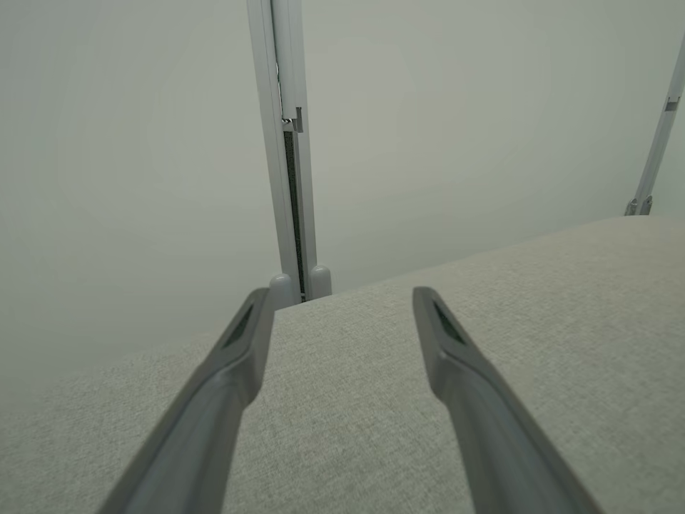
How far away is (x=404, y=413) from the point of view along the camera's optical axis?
0.179m

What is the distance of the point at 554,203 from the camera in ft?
2.847

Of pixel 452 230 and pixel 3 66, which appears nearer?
pixel 3 66

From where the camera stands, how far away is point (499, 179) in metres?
0.756

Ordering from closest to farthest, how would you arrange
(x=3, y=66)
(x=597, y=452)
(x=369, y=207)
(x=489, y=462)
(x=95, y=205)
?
(x=489, y=462)
(x=597, y=452)
(x=3, y=66)
(x=95, y=205)
(x=369, y=207)

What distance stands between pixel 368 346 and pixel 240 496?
11.7 centimetres

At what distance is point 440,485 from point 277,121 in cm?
51.3

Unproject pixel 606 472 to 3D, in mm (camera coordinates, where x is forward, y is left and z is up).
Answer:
(141, -115, -94)

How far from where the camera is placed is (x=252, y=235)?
58.4cm

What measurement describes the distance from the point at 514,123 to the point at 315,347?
691mm

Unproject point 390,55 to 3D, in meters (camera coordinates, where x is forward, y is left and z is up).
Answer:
(0.559, -0.076, 0.319)

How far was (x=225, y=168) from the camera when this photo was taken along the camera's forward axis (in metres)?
0.527

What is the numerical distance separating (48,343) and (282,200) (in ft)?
1.340

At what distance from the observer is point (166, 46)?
443mm

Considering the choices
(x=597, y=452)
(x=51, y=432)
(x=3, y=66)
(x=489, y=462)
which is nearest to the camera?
(x=489, y=462)

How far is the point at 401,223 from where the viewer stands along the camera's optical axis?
69.6 centimetres

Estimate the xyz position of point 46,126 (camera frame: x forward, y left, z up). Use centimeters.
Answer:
(42.1, 35.5, 15.7)

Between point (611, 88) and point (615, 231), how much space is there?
57.8 cm

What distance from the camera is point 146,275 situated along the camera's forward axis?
53.4 cm

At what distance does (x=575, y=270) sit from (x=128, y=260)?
1.869 feet

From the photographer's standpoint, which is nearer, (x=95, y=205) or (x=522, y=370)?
(x=522, y=370)

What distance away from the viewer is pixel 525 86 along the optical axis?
0.690m
